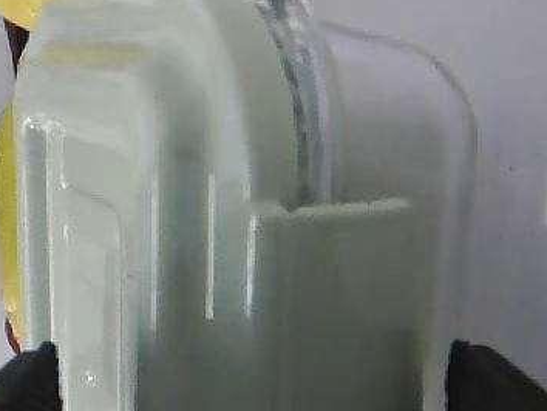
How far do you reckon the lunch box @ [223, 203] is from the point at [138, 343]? About 2.7 cm.
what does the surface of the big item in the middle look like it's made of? Smooth, shiny plastic
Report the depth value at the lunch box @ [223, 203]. The depth is 9.6 cm.
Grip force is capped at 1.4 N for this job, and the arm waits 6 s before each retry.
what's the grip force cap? 1.4 N
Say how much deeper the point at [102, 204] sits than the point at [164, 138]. Around 2.2 cm, I think.
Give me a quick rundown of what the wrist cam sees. A pale grey-green, glossy container-like object with rounded edges fills much of the view, with a clear part along its right side. Dark gripper tips show at the lower left and lower right, and there's some yellow at the left edge. The background on the right is a plain light grey surface.
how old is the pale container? Can't tell its age from a photo.
